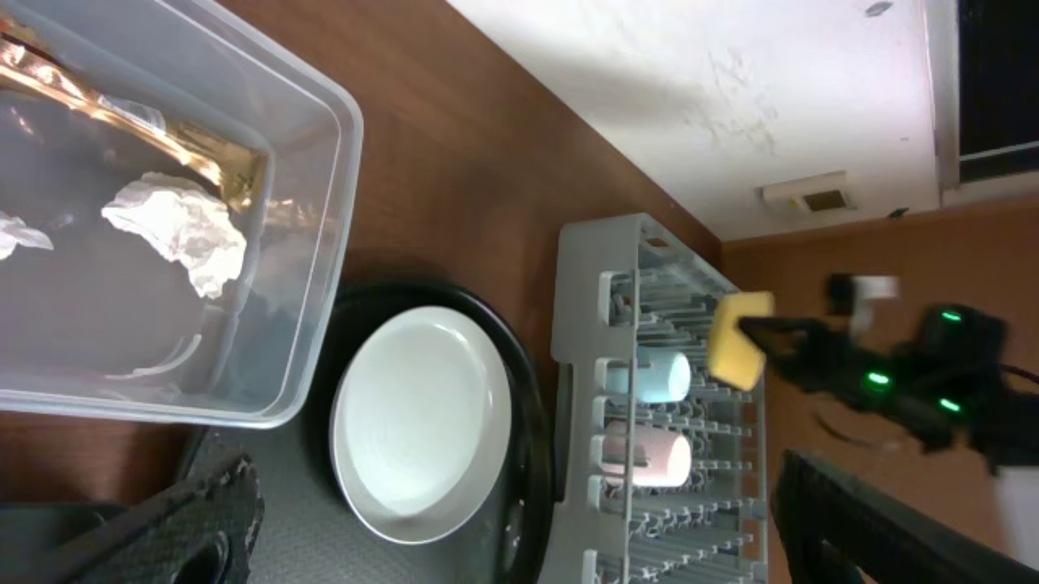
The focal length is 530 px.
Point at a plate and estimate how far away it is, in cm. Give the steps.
Position in the image: (424, 407)
Endpoints: (420, 309), (420, 542)
Span in the image = 542 - 309 = 233 px
Real span ≈ 18.6 cm
Distance = focal length * real span / span in the image = 530 * 18.6 / 233 = 42.3 cm
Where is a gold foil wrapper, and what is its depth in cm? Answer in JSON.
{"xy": [229, 164], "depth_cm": 31.4}
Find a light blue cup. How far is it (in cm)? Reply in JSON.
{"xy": [666, 372], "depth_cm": 59.4}
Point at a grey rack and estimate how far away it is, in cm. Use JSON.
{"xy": [669, 536], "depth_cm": 67.4}
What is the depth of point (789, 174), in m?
0.813
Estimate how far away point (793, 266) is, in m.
1.025
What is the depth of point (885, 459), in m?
0.860
